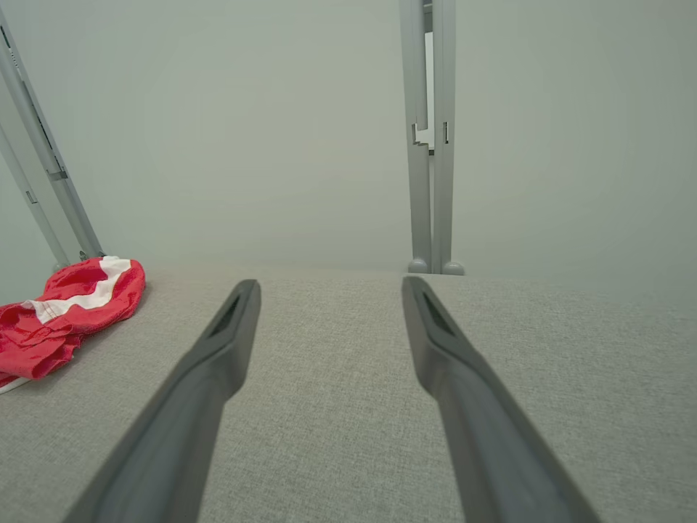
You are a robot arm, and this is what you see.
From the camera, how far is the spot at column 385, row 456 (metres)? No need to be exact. It's roughly 0.22m from the lens.
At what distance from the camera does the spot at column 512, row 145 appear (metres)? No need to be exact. I'd estimate 0.60m.
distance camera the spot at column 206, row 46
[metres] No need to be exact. 0.68m, roughly.
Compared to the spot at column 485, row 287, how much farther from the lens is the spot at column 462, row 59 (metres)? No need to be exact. It's 0.17m farther away.
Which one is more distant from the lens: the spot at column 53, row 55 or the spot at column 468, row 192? The more distant is the spot at column 53, row 55.
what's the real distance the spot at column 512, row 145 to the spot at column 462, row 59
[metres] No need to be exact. That's roughly 0.16m.
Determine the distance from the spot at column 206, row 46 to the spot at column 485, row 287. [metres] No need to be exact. The distance is about 0.69m.
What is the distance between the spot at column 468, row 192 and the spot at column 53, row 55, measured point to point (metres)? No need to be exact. About 1.04m.
